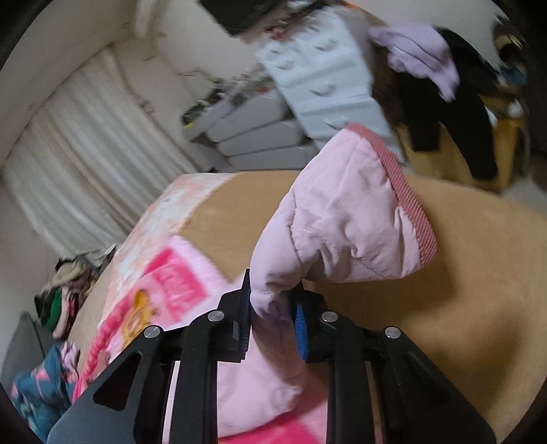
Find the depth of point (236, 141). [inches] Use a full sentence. The z-distance from the camera to point (236, 141) is 66.9 inches.
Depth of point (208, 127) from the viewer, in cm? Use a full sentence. The camera sees point (208, 127) at a depth of 184.7 centimeters.
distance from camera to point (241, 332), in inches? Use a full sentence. The estimated depth of point (241, 332) from the camera is 2.8 inches.
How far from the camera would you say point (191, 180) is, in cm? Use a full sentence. In camera coordinates, point (191, 180) has a depth of 100.2 centimeters.
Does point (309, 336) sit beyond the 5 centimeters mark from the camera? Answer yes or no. Yes
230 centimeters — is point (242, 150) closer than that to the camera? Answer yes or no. Yes
